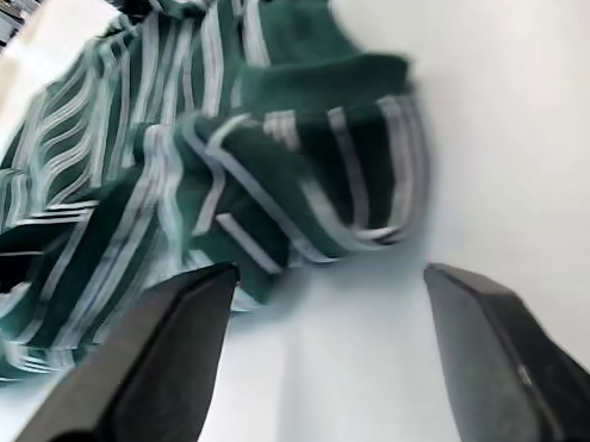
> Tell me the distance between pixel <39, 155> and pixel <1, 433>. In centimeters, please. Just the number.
18.1
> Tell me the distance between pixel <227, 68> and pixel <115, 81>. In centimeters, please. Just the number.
12.1
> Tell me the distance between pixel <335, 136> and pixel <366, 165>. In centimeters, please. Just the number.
1.3
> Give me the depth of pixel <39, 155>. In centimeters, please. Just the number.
27.6
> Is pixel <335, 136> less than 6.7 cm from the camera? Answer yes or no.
No
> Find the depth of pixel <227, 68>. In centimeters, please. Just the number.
18.8
